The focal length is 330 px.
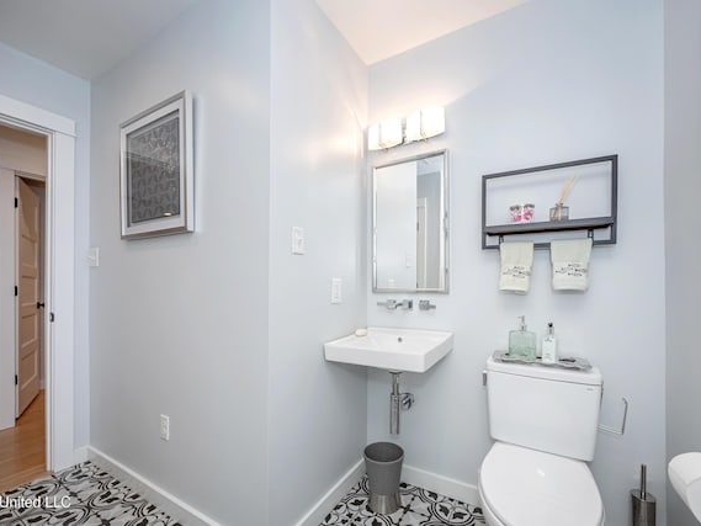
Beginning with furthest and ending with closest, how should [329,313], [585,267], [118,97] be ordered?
[118,97] > [329,313] > [585,267]

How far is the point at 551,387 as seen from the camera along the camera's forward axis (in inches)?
53.8

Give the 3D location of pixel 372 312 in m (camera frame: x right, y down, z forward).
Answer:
(0.14, 0.30, 2.04)

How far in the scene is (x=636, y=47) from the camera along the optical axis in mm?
1390

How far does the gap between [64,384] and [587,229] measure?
301cm

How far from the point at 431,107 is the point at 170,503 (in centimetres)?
243

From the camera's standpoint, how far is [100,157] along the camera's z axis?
7.04ft

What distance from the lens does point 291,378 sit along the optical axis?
1449 mm

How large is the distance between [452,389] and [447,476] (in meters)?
0.47

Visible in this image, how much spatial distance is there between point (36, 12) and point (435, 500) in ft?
10.4

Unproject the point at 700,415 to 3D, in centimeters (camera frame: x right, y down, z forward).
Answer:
(116, 50, 107)

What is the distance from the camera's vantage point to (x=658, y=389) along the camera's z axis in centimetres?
134

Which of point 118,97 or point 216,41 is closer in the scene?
point 216,41

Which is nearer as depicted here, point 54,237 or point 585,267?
point 585,267

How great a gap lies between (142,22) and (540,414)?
2.66m

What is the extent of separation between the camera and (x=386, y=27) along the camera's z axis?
179 centimetres

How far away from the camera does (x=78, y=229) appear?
2.17 meters

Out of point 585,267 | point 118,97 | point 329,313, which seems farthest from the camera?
point 118,97

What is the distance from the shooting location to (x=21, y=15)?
5.49 feet

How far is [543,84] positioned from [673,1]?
19.0 inches

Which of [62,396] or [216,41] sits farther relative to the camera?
[62,396]

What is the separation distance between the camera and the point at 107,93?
2.11m

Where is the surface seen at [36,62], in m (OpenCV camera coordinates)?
(-1.85, -1.19, 2.01)
